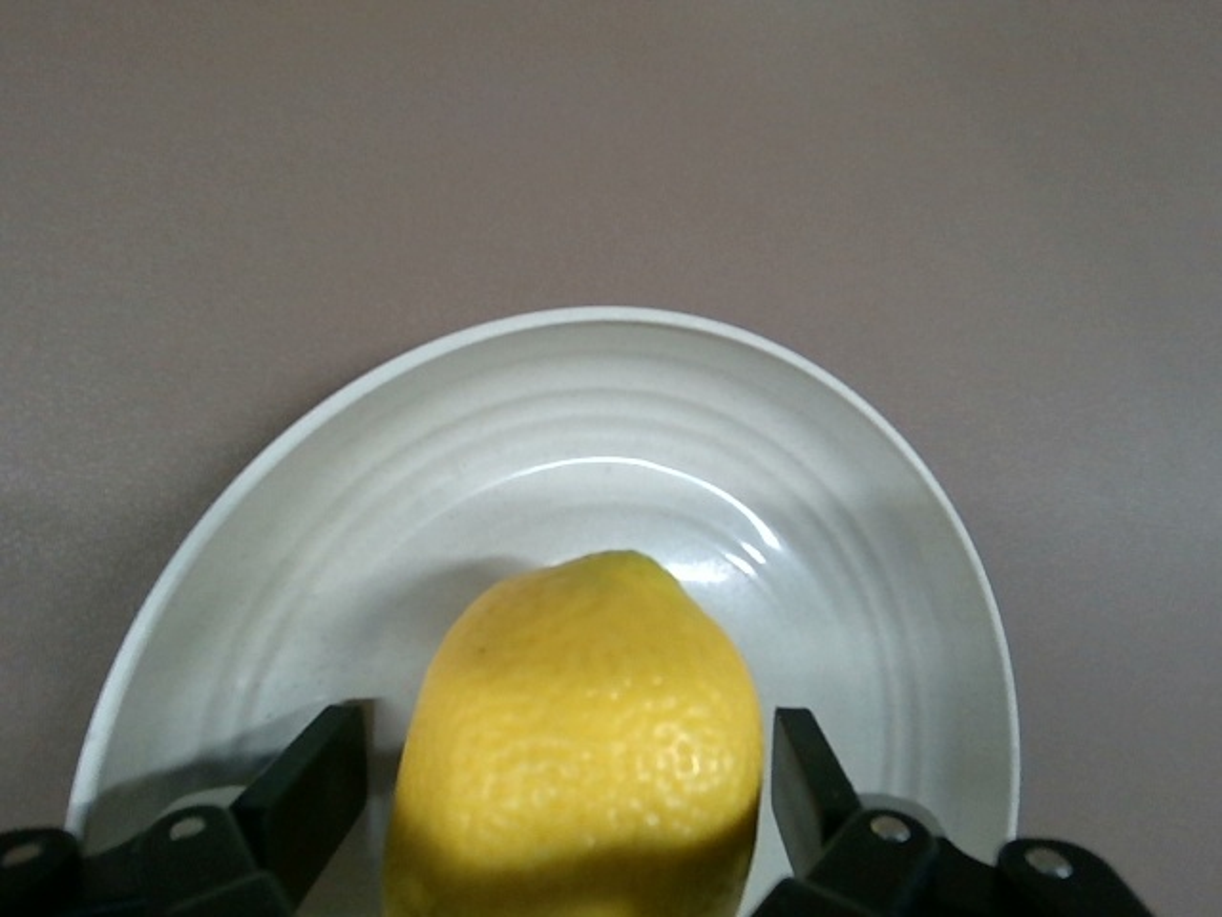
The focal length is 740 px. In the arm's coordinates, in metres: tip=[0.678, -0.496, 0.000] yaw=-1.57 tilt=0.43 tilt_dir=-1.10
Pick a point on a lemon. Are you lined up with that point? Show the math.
Lemon: at (571, 747)
Spot straight below the gripper: (570, 746)
Gap right in the picture ≈ -0.020 m
Gap up in the picture ≈ 0.017 m
Picture right, in the arm's axes = (cos(yaw), sin(yaw)) = (cos(-1.57), sin(-1.57)) = (0.001, -1.000)
Picture up, in the arm's axes = (-sin(yaw), cos(yaw)) = (1.000, 0.001)
Move = gap right × picture right + gap up × picture up = -0.020 × (0.001, -1.000) + 0.017 × (1.000, 0.001) = (0.017, 0.020) m
Target = tip + move = (0.678, -0.496) + (0.017, 0.020) = (0.695, -0.476) m
Distance to move = √(0.017² + 0.020²) = 0.026 m
Lined up (within 0.02 m)? 0.026 ≥ 0.02, so no
